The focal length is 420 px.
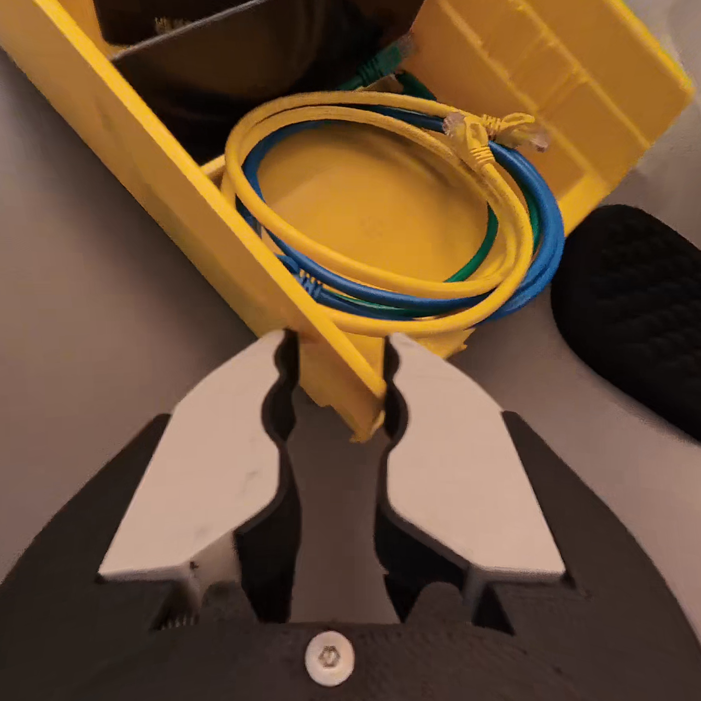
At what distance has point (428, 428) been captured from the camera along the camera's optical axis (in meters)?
0.09

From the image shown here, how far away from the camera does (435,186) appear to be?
0.26m

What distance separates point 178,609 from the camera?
60mm

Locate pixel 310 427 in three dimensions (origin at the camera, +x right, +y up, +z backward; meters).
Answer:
(-0.019, -0.039, -0.206)

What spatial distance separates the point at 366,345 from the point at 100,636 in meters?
0.15

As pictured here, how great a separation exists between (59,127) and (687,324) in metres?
0.38

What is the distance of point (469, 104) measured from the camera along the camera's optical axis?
262mm

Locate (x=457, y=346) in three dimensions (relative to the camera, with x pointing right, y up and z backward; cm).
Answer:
(4.8, 0.1, -19.0)

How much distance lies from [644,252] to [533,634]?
0.31m

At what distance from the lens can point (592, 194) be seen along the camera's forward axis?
23.5cm

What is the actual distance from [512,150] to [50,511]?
0.27 meters

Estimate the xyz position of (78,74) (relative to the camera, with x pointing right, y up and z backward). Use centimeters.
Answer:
(-8.4, 8.4, -13.2)

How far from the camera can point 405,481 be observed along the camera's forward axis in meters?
0.08

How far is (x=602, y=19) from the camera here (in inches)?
8.33

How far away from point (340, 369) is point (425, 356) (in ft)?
0.10

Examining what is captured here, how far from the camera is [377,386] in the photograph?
0.411ft

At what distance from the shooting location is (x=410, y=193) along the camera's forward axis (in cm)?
25.3

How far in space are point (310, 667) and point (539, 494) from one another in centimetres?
4.7
